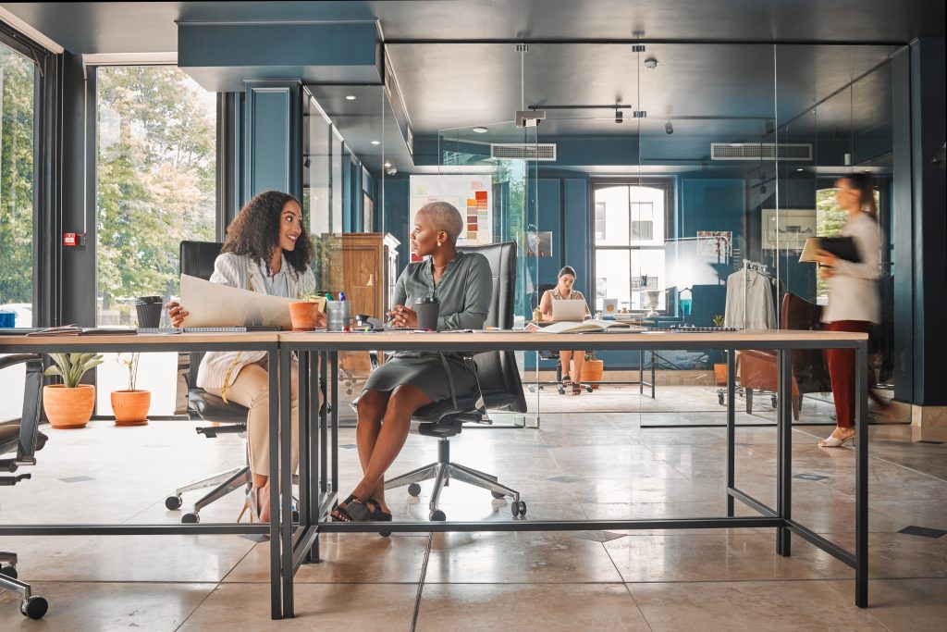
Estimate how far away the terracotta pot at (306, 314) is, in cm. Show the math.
Opposite edges: (290, 315), (319, 315)
Real span ≈ 8.9 cm
Span in the image = 319 - 290 = 29 px
Focal length ≈ 740 px
Distance = focal length * real span / span in the image = 740 * 8.9 / 29 = 227.1 cm
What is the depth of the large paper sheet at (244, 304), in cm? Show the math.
Opposite edges: (178, 300), (290, 321)
Real span ≈ 34.6 cm
Span in the image = sqrt((290 - 178)^2 + (321 - 300)^2) = 114 px
Distance = focal length * real span / span in the image = 740 * 34.6 / 114 = 224.6 cm
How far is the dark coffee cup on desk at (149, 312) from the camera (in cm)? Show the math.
Opposite edges: (149, 296), (149, 328)
Real span ≈ 11.7 cm
Span in the image = 328 - 296 = 32 px
Distance = focal length * real span / span in the image = 740 * 11.7 / 32 = 270.6 cm
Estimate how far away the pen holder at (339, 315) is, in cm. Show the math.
Opposite edges: (338, 300), (338, 331)
Real span ≈ 9.4 cm
Span in the image = 331 - 300 = 31 px
Distance = focal length * real span / span in the image = 740 * 9.4 / 31 = 224.4 cm
